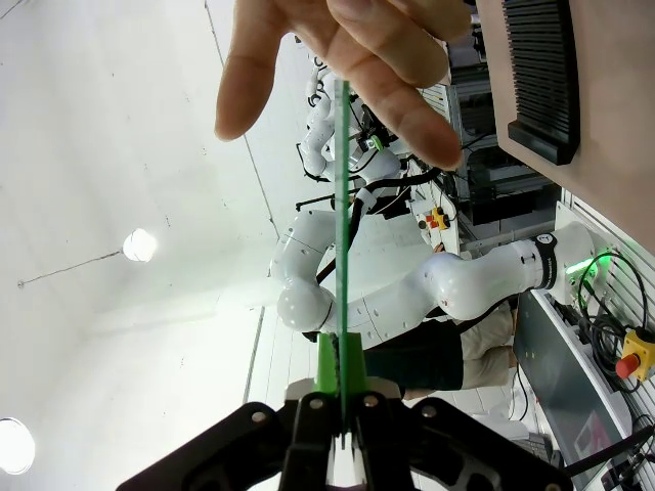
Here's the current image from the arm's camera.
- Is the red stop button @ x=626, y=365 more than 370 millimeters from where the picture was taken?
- Yes
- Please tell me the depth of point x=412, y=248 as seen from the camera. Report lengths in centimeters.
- About 454.1 centimeters
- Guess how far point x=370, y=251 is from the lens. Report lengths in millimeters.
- About 4663 millimeters
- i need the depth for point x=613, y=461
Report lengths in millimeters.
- About 561 millimeters
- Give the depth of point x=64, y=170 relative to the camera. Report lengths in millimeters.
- About 4220 millimeters
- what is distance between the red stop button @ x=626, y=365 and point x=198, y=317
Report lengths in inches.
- About 171.1 inches
